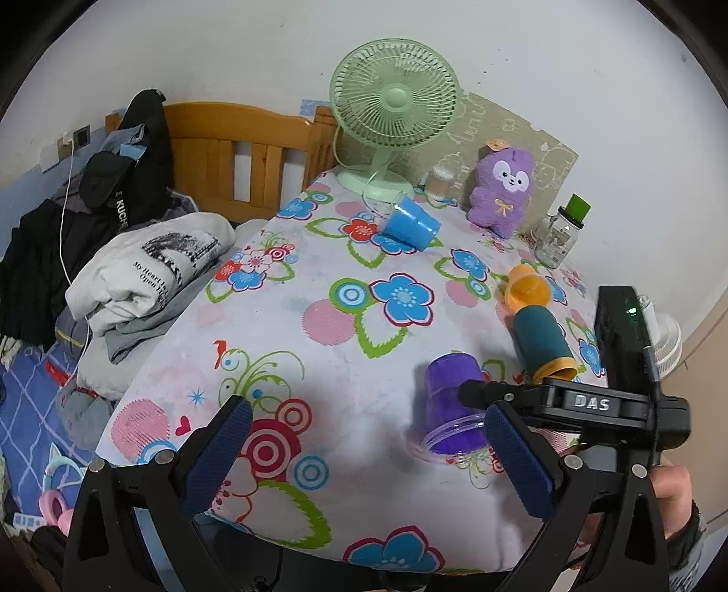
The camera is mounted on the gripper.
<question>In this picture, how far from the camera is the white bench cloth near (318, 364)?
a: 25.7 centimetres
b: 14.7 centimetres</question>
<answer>a</answer>
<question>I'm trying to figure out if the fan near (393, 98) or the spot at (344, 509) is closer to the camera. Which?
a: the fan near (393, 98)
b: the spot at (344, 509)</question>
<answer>b</answer>
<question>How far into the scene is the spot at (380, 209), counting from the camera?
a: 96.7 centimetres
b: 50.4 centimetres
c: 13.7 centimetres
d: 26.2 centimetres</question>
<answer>b</answer>
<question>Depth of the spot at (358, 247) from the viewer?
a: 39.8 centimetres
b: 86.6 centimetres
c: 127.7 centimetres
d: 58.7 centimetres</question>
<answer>a</answer>
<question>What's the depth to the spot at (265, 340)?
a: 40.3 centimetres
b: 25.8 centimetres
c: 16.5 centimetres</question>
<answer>b</answer>
